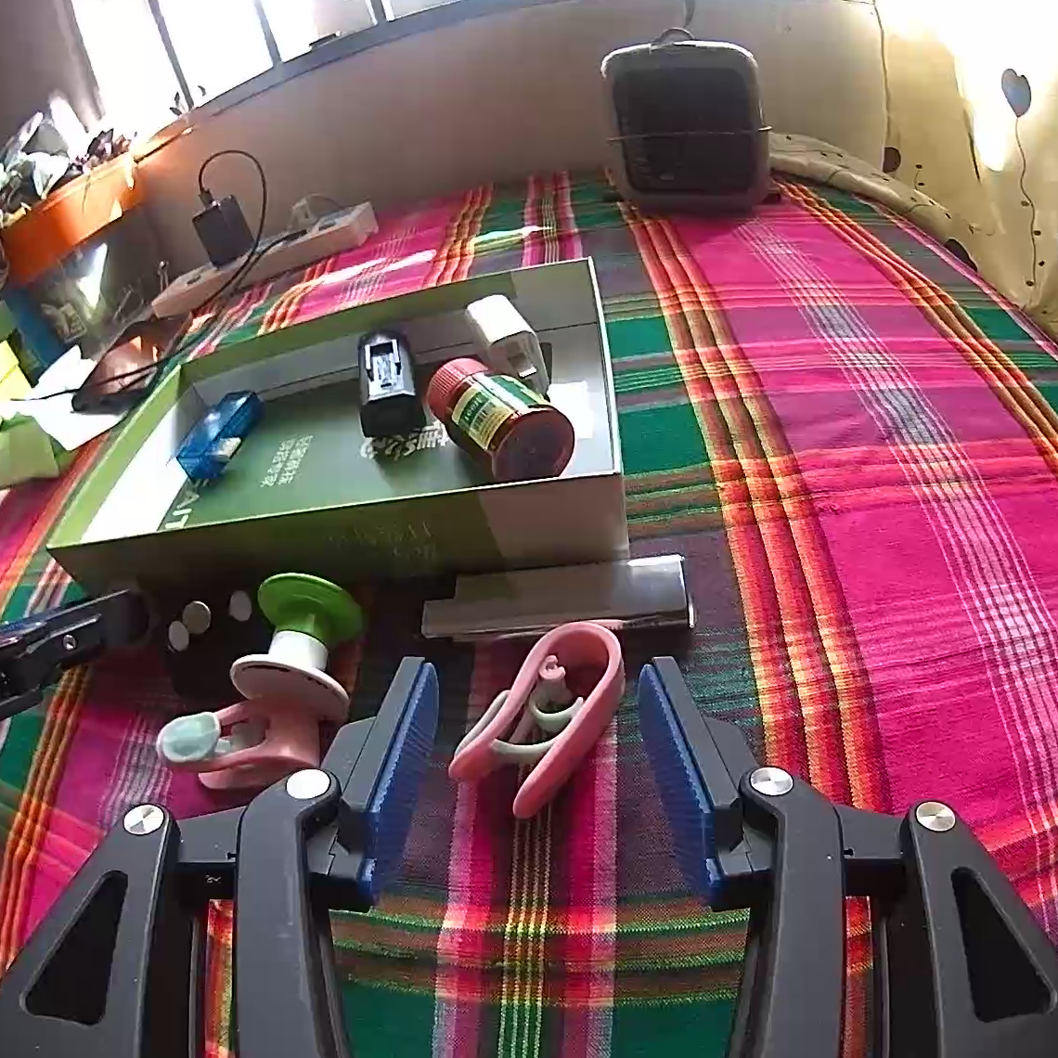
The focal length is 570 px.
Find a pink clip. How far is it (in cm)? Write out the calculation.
Location: (538, 701)
Edge pixels: (509, 688), (590, 749)
Size in the image = √((590 - 509)² + (749 - 688)²) = 101 px
Real size ≈ 2.4 cm
Distance from the camera = focal length × real size / size in the image = 570 × 2.4 / 101 = 13.5 cm
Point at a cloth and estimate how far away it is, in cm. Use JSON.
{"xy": [956, 587], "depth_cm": 13.6}
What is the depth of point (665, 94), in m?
0.300
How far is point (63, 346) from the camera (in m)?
0.534
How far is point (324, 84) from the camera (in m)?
0.461
